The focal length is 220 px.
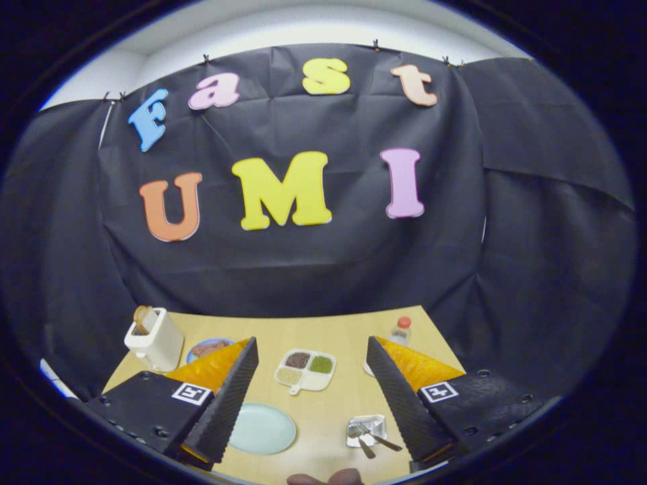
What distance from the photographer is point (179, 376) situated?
2.74 inches

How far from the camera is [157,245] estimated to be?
0.728 meters

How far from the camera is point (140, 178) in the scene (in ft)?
2.085

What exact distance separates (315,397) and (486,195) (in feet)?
3.484

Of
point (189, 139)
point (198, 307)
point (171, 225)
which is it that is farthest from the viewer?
point (198, 307)

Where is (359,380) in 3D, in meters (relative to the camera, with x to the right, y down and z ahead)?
(0.101, 0.428, 0.466)

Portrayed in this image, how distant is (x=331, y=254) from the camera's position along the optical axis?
0.832m

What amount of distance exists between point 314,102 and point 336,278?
815 mm

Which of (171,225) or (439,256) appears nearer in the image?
(171,225)

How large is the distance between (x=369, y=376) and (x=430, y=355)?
0.207 meters

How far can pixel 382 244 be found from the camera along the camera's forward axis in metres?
0.838

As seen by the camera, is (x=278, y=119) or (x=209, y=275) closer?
(x=278, y=119)

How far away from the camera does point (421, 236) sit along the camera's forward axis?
843mm

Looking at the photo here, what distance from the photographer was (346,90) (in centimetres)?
65.5

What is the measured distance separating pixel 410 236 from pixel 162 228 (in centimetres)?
102.9

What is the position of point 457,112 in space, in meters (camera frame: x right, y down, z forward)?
(0.604, -0.671, 0.649)

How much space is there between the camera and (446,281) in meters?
0.878
